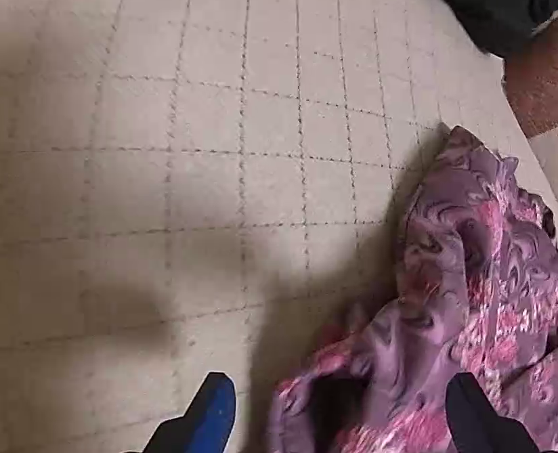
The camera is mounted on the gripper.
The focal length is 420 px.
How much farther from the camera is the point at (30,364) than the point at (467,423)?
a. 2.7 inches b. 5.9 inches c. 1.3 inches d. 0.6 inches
c
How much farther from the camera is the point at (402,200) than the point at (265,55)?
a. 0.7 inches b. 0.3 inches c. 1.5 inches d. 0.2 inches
c
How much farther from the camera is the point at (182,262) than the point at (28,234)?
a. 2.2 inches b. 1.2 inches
b
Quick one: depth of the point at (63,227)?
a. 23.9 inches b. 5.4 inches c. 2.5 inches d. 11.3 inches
b
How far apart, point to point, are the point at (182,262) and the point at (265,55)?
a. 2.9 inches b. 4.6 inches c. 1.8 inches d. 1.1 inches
b
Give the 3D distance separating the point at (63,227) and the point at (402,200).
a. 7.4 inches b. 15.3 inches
a
